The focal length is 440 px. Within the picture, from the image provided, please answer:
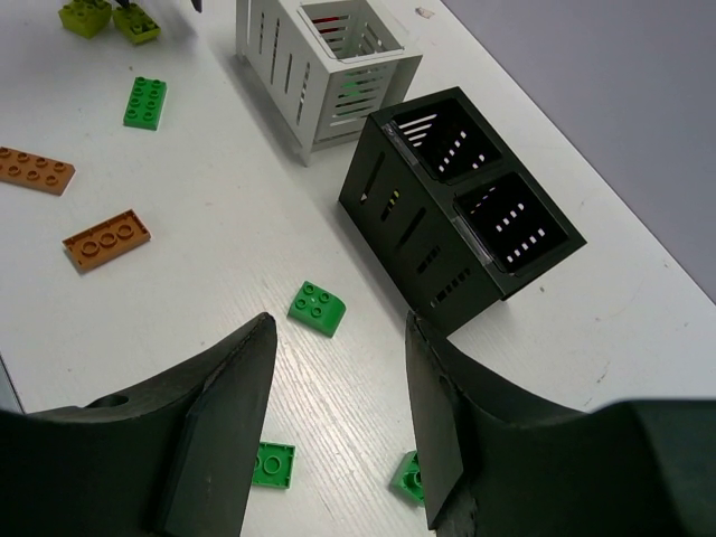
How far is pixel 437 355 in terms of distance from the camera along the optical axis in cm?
10.5

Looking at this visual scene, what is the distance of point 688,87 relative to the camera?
0.488 metres

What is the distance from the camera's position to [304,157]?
486 mm

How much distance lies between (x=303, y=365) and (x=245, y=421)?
29.0cm

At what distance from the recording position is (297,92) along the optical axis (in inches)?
17.41

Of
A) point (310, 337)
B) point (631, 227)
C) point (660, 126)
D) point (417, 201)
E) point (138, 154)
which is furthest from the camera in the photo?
point (631, 227)

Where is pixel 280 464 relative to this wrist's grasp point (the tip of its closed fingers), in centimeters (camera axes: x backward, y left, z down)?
(-19.4, 5.5, 13.3)

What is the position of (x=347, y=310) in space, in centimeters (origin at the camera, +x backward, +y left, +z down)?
(-42.9, 1.1, 3.5)

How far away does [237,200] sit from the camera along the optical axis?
451mm

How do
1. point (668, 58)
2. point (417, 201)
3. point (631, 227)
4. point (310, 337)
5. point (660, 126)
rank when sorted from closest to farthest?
1. point (417, 201)
2. point (310, 337)
3. point (668, 58)
4. point (660, 126)
5. point (631, 227)

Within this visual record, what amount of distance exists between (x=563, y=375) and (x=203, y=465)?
456 mm

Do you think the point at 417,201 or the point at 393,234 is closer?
the point at 417,201

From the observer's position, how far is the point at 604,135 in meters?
0.585

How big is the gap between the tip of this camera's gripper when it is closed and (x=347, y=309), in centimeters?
28.1

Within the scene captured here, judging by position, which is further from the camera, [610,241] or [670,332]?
[610,241]

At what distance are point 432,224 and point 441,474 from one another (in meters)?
0.289

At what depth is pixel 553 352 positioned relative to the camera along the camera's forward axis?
0.468 meters

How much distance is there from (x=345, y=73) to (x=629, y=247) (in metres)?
0.429

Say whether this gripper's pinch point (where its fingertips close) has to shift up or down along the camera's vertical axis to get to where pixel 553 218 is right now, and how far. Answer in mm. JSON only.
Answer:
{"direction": "up", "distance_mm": 64}

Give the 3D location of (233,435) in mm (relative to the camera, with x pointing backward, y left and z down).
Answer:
(-99, 28, 37)

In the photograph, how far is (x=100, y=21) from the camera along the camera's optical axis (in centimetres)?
49.5

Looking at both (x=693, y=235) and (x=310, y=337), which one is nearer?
(x=310, y=337)

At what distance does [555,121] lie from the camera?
0.634m

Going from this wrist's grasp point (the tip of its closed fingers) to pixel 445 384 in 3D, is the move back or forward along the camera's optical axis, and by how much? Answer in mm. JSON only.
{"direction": "back", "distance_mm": 62}

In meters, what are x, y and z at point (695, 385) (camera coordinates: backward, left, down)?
(-0.496, -0.386, 0.127)

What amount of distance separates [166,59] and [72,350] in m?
0.350

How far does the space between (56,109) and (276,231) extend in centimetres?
25.9
